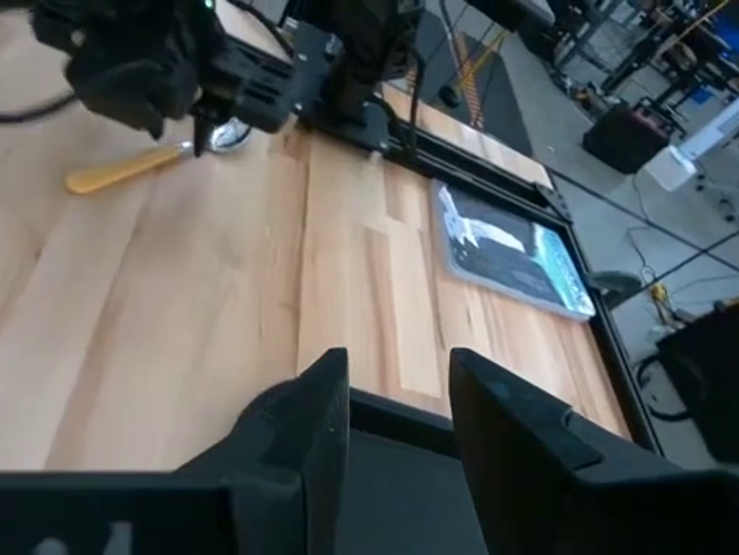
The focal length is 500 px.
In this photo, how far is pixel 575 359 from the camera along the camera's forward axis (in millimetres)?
562

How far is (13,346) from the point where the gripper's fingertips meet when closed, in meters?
0.27

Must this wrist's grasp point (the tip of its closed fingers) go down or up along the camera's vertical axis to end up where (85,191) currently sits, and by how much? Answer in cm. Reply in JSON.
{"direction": "up", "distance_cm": 8.2}

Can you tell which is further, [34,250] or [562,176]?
[562,176]

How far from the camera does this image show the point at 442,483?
37.3cm

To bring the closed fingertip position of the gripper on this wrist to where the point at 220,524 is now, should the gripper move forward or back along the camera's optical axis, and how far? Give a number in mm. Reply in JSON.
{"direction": "back", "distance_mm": 74}

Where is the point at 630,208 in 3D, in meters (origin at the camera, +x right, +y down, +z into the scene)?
(1.775, -0.466, 3.419)

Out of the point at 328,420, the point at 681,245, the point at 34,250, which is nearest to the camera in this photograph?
the point at 328,420

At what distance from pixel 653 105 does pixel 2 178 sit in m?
4.85

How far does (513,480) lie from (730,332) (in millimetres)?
2532

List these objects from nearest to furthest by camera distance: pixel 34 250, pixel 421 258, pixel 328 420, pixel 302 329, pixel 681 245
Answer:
pixel 328 420
pixel 34 250
pixel 302 329
pixel 421 258
pixel 681 245

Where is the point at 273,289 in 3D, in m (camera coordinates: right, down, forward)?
(-0.077, 0.009, 0.400)

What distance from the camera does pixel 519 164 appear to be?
30.37 inches

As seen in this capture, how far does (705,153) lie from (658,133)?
851mm

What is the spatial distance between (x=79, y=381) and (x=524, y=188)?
609mm

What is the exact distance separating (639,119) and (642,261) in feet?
3.86

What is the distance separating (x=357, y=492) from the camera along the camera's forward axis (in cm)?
33.2

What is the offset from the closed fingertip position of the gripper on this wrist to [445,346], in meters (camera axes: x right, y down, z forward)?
(0.062, 0.045, 0.357)

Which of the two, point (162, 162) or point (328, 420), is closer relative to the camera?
point (328, 420)

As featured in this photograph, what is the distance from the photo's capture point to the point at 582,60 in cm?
453.1

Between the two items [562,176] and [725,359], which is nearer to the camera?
[725,359]

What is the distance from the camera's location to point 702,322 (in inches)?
87.86

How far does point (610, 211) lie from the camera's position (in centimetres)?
319.8

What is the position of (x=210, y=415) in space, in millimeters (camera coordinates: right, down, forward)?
(-101, 88, 314)

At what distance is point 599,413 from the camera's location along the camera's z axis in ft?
1.73

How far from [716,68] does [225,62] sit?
5.14m

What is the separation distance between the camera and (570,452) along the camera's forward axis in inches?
2.53
